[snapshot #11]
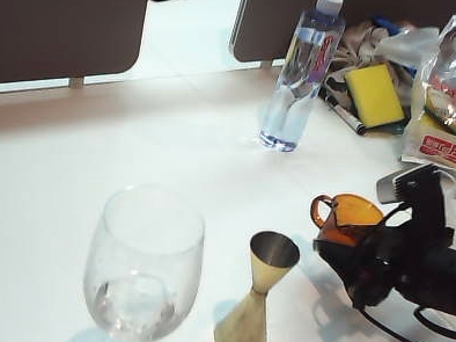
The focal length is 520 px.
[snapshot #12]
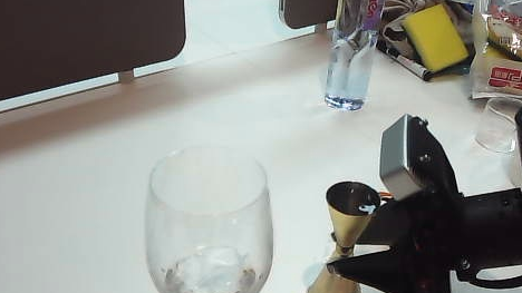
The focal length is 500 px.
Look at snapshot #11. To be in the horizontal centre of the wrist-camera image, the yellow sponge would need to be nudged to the left.
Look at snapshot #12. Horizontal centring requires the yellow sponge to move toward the left.
